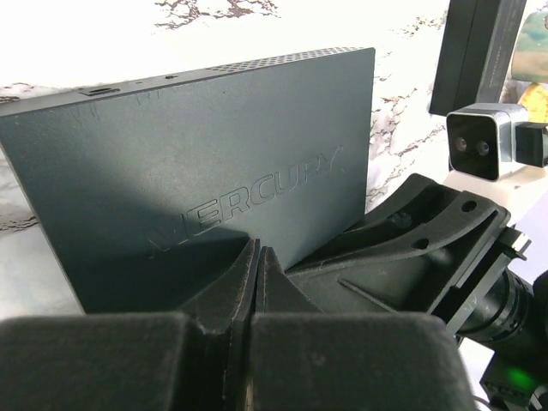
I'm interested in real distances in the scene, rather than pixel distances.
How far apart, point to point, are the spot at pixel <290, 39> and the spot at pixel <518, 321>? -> Approximately 0.215 metres
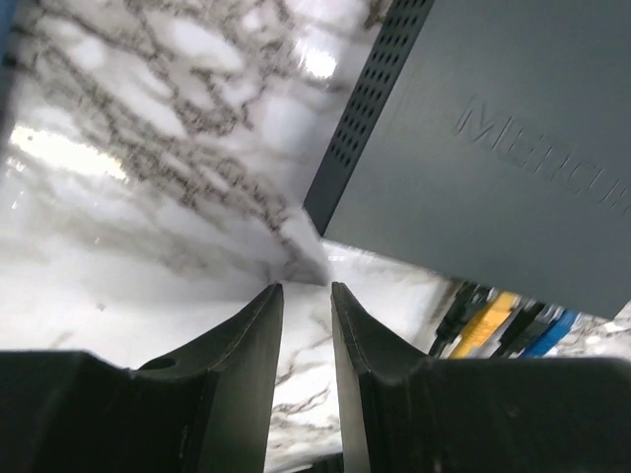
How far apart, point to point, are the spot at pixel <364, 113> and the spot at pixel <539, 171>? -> Approximately 0.063 metres
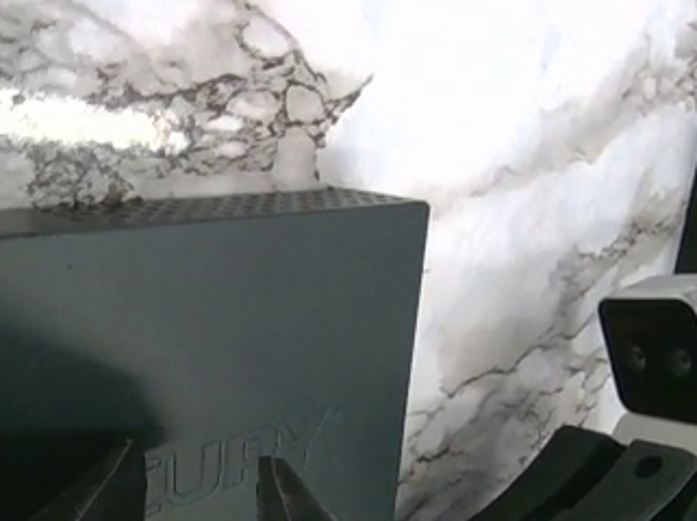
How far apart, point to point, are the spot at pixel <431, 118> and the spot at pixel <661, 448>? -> Approximately 0.109 metres
